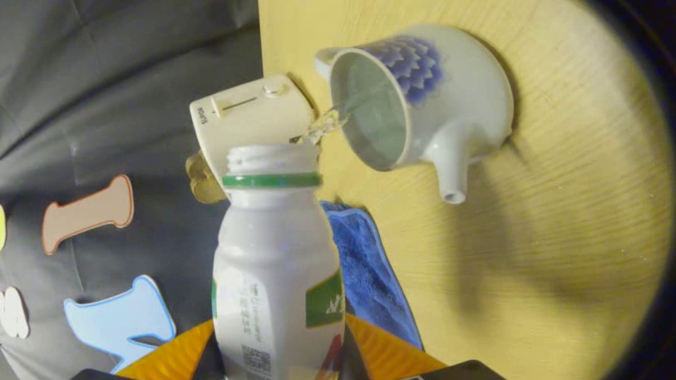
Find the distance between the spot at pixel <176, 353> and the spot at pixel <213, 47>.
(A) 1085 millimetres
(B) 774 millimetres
(B) 774 millimetres

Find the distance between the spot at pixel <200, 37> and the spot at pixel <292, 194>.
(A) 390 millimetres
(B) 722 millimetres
(B) 722 millimetres

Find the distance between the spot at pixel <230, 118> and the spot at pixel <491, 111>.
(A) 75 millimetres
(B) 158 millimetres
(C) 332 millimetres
(C) 332 millimetres

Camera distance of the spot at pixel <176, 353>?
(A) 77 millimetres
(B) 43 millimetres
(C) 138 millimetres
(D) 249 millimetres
(A) 77 millimetres

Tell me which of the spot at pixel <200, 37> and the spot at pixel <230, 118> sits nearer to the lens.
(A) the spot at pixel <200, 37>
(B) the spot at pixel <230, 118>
(B) the spot at pixel <230, 118>

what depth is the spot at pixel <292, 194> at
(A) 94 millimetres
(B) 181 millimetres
(A) 94 millimetres

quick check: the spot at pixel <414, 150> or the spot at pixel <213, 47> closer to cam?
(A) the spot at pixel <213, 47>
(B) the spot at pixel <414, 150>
(B) the spot at pixel <414, 150>

